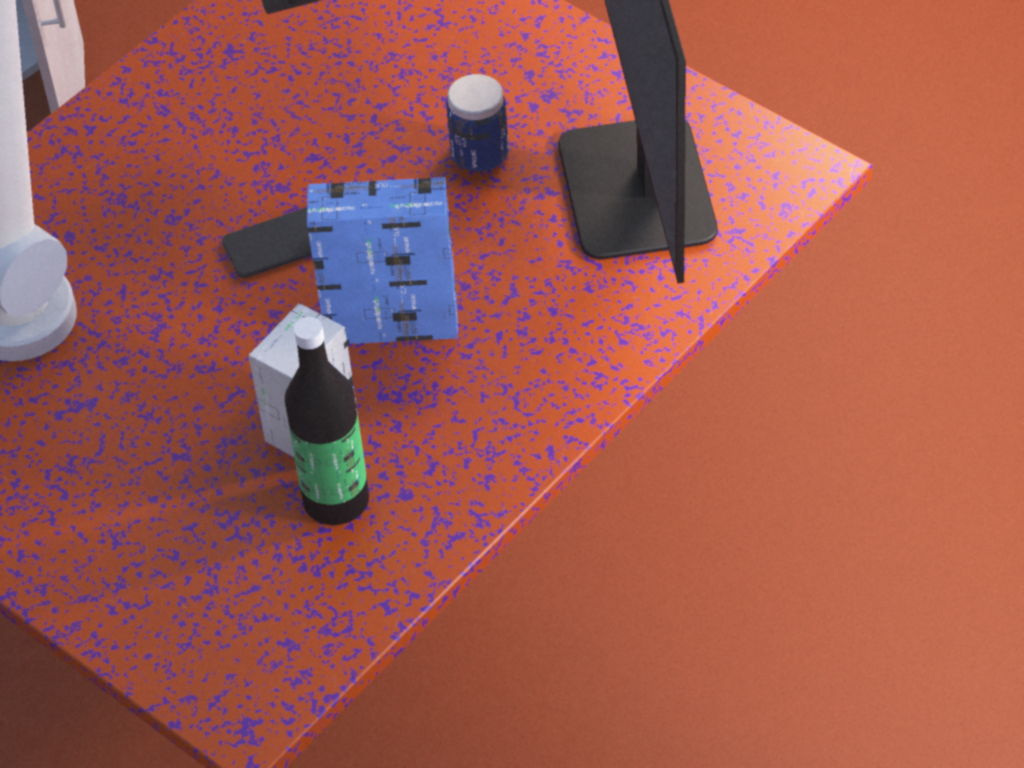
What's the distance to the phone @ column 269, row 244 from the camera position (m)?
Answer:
3.23 meters
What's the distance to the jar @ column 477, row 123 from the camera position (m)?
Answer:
3.23 meters
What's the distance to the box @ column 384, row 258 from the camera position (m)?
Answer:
3.02 meters
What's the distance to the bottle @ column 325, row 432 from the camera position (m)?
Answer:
2.84 meters
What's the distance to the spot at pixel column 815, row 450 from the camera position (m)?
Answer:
3.80 meters
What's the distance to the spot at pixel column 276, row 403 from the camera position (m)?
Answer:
2.97 meters
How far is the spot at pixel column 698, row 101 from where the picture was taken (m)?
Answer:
3.37 meters
